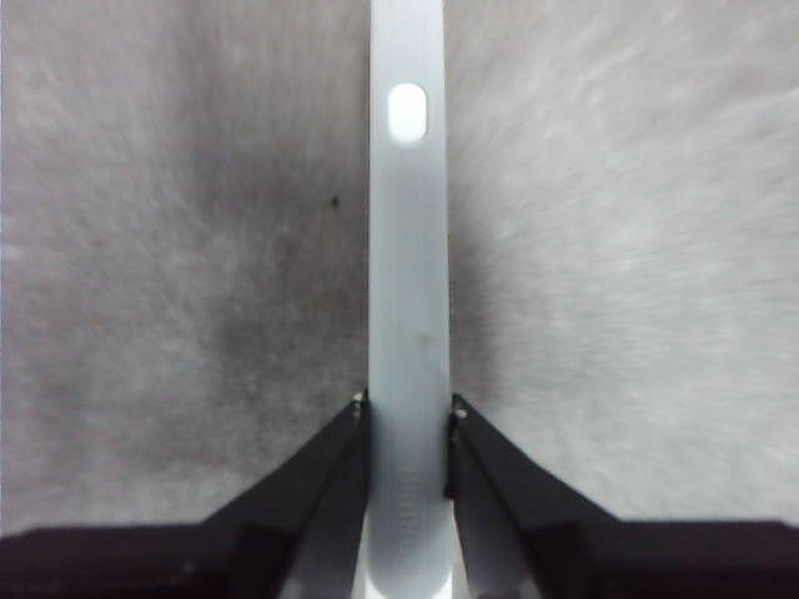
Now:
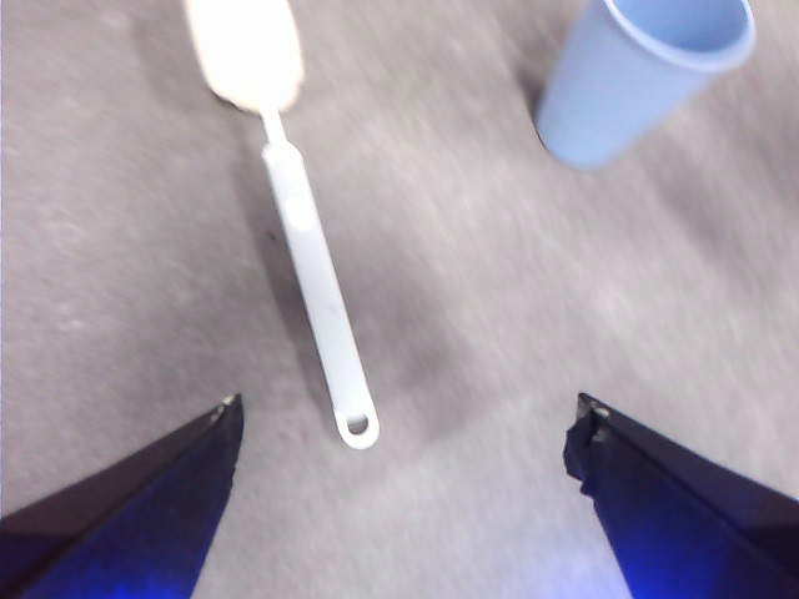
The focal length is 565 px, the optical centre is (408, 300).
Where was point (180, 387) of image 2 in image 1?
[131, 394]
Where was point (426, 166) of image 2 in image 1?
[584, 165]
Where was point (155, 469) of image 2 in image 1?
on the gripper
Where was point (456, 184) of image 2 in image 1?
[620, 204]
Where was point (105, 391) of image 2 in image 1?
[20, 367]
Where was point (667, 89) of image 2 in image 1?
out of view
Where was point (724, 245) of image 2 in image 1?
out of view
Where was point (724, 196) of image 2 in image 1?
out of view
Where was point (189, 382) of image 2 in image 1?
[146, 390]
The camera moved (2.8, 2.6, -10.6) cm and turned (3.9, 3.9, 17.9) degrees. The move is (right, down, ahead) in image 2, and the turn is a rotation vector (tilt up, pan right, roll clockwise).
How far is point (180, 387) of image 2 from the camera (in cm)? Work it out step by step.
Same point in image 1: (131, 394)
Lens distortion: small
Corrected for the turn = (131, 394) rotated by (-3.9, -3.9, -17.9) degrees = (128, 529)
Parallax in y = 529 - 387 = 142 px
Pixels from centre = 529 - 300 = 229 px
Depth = (focal length * move down - pixels from centre * move ahead) / parallax = (565 * 2.6 - 229 * (-10.6)) / 142 = (1469 - (-2427.4)) / 142 = 3896.4 / 142 = 27.4 cm
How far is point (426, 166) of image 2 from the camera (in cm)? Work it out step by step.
Same point in image 1: (584, 165)
Lens distortion: small
Corrected for the turn = (584, 165) rotated by (-3.9, -3.9, -17.9) degrees = (499, 166)
Parallax in x = 499 - 426 = 73 px
Pixels from centre = 499 - 408 = 91 px
Depth = (focal length * move right - pixels from centre * move ahead) / parallax = (565 * 2.8 - 91 * (-10.6)) / 73 = (1582 - (-964.6)) / 73 = 2546.6 / 73 = 34.9 cm
